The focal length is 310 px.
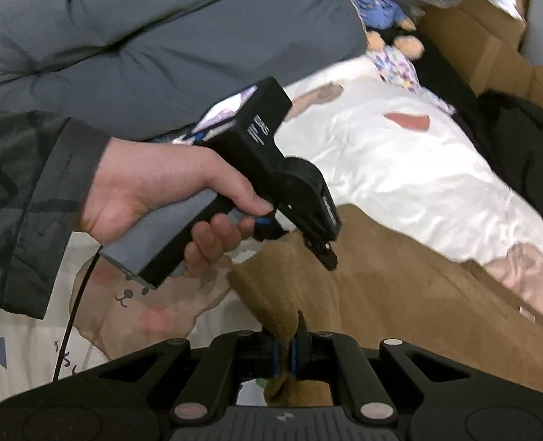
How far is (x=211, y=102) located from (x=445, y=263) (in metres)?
0.496

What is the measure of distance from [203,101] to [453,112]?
0.505 m

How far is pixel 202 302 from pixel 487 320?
0.319m

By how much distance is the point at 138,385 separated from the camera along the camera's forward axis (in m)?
0.061

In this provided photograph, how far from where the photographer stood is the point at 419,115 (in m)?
0.495

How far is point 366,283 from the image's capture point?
0.331 meters

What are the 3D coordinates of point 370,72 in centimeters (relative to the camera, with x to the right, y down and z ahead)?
(20.0, -31.2, 59.0)

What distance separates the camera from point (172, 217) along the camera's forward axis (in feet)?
0.664

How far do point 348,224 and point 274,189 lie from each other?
17.3cm

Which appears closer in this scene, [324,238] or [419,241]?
[324,238]

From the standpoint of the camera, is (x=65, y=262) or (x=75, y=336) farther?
(x=65, y=262)

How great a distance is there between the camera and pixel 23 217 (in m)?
0.136

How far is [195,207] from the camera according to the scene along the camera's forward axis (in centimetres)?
21.3

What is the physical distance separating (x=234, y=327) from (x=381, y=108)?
43.4 centimetres

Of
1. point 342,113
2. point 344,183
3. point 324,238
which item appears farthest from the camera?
point 342,113

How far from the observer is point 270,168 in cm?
23.1

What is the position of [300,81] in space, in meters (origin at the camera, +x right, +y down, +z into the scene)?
(0.055, -0.279, 0.592)

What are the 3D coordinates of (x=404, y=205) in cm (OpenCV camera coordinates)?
(18.6, -2.3, 42.3)

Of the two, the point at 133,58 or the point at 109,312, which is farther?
the point at 133,58

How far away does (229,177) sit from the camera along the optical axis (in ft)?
0.716

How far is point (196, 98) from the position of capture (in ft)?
1.861

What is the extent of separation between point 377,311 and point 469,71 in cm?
61.7

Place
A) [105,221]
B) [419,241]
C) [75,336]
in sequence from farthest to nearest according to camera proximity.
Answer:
[419,241]
[75,336]
[105,221]
